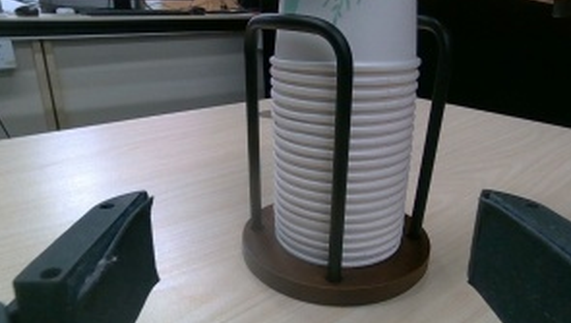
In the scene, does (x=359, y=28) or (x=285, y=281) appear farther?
(x=285, y=281)

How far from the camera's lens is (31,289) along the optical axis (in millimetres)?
62

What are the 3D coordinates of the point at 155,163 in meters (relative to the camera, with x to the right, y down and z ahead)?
(-0.118, 0.002, 0.379)

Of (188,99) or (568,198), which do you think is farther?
(188,99)

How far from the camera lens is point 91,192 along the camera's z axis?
0.320 metres

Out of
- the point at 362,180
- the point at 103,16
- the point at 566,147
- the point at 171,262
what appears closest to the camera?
the point at 362,180

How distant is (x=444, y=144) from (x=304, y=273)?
298mm

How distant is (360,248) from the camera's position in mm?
209

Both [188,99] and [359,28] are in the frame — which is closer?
[359,28]

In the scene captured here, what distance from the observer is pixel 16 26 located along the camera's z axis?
4.238 ft

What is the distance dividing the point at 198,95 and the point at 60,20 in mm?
597

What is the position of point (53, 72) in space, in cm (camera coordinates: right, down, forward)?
(-79.8, -30.5, 142.9)

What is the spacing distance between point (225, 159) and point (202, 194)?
0.262 feet

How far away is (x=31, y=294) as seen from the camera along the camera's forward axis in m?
0.062

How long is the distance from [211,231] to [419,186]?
130 mm

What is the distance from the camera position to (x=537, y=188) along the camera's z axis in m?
0.346

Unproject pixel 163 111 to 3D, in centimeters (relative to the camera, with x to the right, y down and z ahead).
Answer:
(-50.3, -20.6, 172.9)

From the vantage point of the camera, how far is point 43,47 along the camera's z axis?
139.5 centimetres

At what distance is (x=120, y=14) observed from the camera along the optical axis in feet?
5.071

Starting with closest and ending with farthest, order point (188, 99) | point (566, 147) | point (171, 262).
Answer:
point (171, 262) < point (566, 147) < point (188, 99)

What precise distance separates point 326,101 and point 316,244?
73mm

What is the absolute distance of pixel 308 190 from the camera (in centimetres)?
20.5

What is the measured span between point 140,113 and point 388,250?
159.7 centimetres
